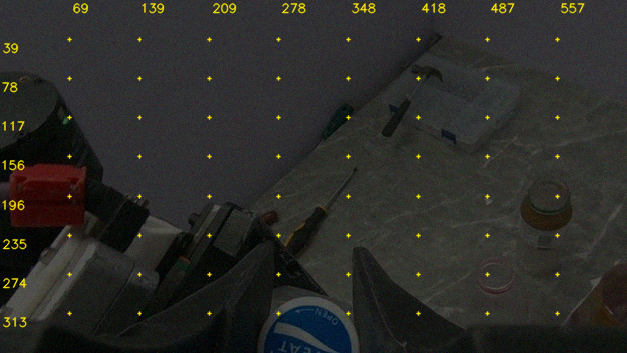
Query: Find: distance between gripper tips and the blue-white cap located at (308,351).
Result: 44 mm
